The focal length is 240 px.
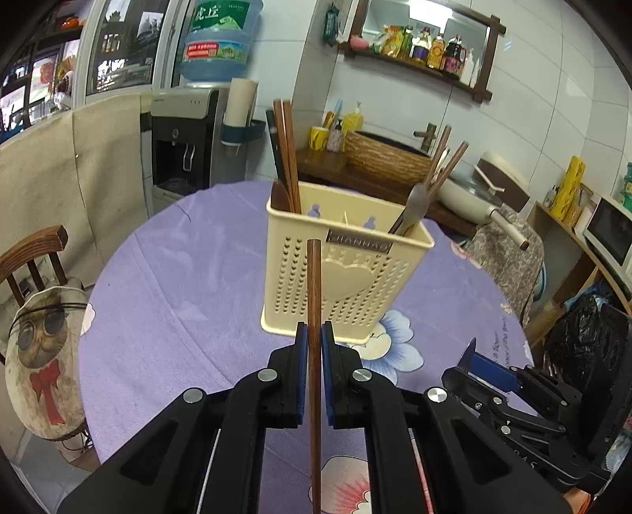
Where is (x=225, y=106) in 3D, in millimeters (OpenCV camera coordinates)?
(-296, -524, 630)

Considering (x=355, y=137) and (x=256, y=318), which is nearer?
(x=256, y=318)

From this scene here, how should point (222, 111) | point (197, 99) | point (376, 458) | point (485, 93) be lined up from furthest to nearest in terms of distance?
1. point (485, 93)
2. point (222, 111)
3. point (197, 99)
4. point (376, 458)

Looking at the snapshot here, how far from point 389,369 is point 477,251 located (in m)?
0.73

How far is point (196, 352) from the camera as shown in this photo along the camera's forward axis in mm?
224

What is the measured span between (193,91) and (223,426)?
2.809 ft

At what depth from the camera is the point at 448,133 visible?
0.673ft

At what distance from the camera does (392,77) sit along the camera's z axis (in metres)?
0.87

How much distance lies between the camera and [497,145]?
0.85 meters

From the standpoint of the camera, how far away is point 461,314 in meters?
0.35

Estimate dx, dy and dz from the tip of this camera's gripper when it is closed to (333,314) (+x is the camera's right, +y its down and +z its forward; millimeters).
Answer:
(19, 15, 119)

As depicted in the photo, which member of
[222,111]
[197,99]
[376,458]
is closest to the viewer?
[376,458]

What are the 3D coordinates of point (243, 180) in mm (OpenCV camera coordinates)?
(-321, -383, 1007)

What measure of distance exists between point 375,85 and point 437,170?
1065 mm

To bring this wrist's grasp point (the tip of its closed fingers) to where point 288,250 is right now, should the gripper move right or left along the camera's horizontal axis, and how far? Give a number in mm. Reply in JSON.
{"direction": "left", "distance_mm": 22}

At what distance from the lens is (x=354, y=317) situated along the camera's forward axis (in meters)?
0.25

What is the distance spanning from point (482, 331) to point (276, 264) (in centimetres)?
35.9

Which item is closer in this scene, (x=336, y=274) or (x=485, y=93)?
(x=336, y=274)

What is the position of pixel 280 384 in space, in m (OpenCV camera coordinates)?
(-0.012, 0.041, 0.077)

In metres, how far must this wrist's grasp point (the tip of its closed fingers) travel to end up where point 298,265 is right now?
0.08

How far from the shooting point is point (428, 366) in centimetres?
26.8

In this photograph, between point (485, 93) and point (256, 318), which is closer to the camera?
point (256, 318)

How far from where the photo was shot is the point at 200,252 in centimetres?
34.0

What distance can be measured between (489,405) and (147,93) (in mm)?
1153

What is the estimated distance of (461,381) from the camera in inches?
5.16

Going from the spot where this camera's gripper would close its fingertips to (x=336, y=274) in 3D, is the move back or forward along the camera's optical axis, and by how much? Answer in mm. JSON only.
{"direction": "forward", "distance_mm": 78}

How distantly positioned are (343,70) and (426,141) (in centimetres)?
55.1
